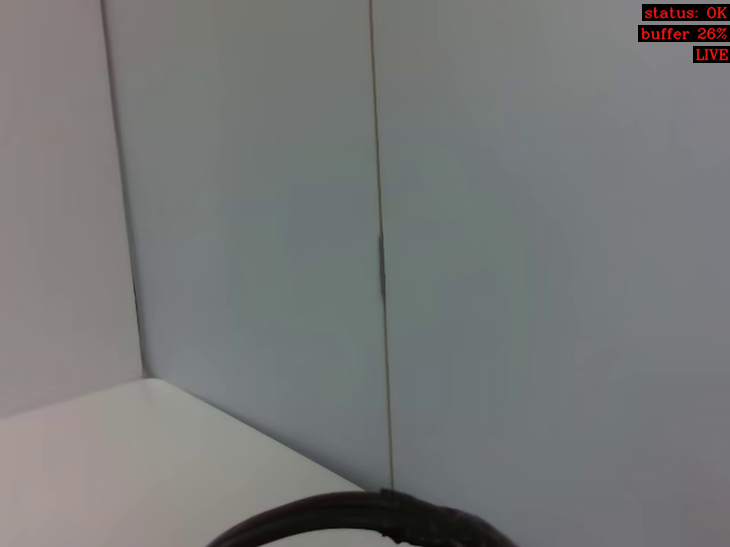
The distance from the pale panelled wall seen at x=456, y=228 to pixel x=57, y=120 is 18.0 in.
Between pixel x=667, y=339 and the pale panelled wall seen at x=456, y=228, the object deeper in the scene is the pale panelled wall seen at x=456, y=228.
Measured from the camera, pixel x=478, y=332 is 17.2 in away.
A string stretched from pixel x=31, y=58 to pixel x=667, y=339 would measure 24.0 in.
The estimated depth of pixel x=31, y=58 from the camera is 25.9 in.
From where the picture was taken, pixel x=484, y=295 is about 16.8 in away.
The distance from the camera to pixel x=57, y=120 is 26.9 in.
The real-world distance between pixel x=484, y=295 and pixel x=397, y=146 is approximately 4.5 in.
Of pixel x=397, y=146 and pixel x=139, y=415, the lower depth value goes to pixel x=397, y=146.
